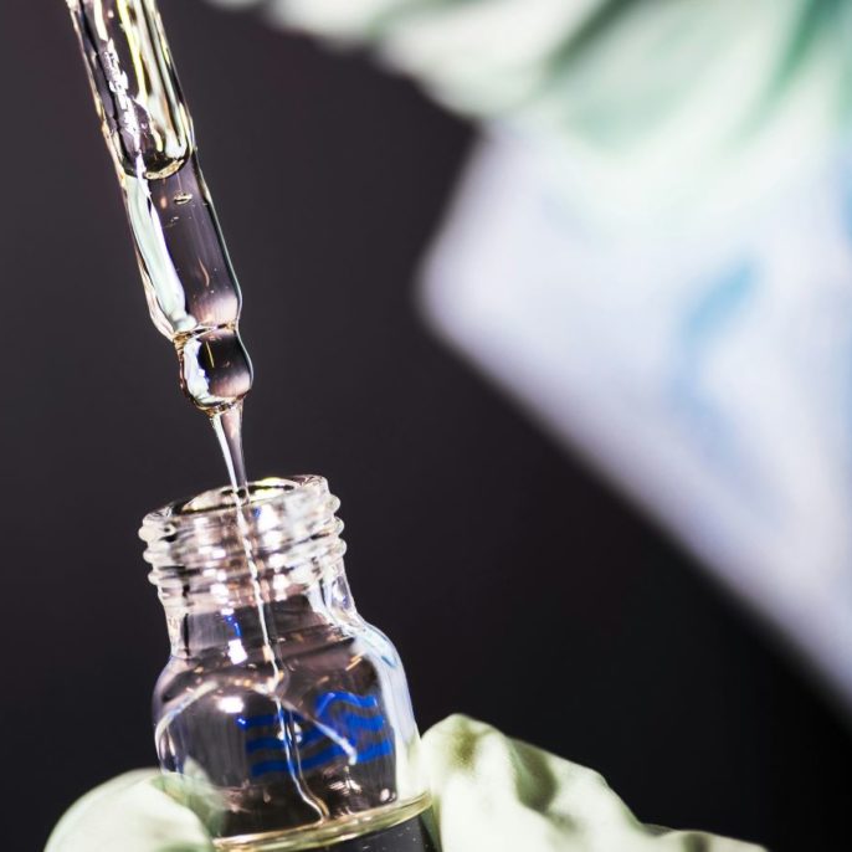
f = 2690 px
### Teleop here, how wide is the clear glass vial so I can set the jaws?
0.6 in

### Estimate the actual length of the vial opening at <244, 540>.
0.4 in

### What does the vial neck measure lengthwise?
0.4 in

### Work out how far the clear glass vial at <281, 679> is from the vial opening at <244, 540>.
0.3 in

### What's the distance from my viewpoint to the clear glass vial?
6.0 in

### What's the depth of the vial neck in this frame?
6.1 in

